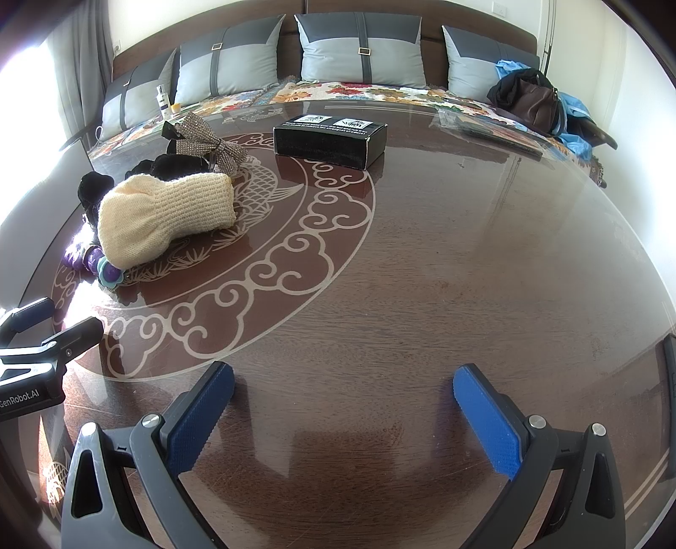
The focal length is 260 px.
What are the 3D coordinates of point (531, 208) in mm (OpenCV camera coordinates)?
(190, -81, 200)

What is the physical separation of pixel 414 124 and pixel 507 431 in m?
0.387

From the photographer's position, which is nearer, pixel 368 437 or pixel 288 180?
pixel 368 437

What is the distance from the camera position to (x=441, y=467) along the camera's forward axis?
8.7 cm

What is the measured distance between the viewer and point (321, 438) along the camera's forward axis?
0.316 ft

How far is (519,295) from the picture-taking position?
0.456 ft

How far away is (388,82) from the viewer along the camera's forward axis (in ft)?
2.763

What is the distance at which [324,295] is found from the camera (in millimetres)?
139

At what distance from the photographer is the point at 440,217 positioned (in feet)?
0.593

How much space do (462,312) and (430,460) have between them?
8.0 cm

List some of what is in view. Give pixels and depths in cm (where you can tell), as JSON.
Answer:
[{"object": "cream hat", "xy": [169, 215], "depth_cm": 13.4}, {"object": "black box", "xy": [330, 139], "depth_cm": 20.8}, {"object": "glass-topped round table", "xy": [464, 254]}, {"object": "brown bag", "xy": [532, 101]}, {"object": "bow", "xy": [211, 141], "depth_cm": 17.8}]

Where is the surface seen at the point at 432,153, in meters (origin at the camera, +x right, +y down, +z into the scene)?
(0.101, -0.153, 0.252)

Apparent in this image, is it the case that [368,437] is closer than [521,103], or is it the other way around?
[368,437]

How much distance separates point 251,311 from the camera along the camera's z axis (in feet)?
0.436

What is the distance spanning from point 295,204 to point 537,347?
192 millimetres

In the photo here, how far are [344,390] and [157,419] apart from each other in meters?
0.078

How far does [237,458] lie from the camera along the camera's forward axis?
89 mm

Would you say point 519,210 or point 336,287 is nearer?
point 336,287
